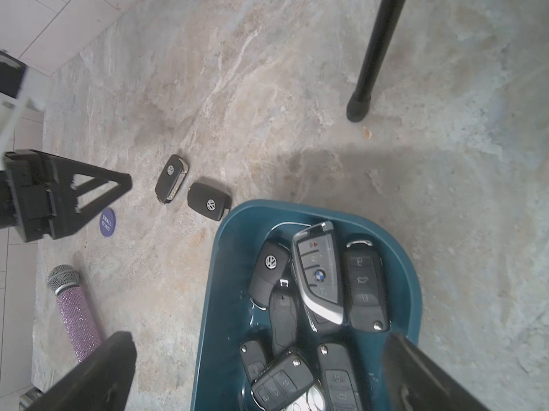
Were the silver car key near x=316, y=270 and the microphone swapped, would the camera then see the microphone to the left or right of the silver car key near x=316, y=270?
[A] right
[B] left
[A] right
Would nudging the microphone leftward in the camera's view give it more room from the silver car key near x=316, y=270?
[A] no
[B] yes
[B] yes
